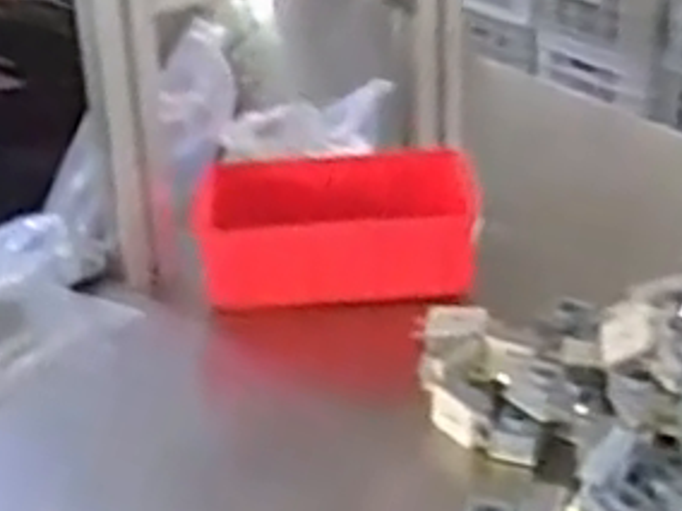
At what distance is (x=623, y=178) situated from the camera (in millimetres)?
1308

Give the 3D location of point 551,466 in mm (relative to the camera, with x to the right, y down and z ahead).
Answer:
(125, 126, 800)

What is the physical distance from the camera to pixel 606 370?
31.72 inches

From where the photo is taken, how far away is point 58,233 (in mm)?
1003

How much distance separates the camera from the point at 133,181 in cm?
98.8

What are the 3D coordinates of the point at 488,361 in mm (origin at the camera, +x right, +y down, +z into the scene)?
(95, 68, 867)

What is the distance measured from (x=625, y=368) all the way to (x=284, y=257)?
29.7 cm

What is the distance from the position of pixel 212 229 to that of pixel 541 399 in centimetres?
32.2

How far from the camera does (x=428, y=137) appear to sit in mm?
1136

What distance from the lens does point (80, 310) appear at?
3.267ft

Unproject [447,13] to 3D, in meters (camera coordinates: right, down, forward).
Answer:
(0.085, -0.192, 1.093)

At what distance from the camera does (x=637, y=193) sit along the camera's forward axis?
1.301 meters

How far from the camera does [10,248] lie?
97.5 centimetres

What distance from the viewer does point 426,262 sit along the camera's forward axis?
98.8 cm
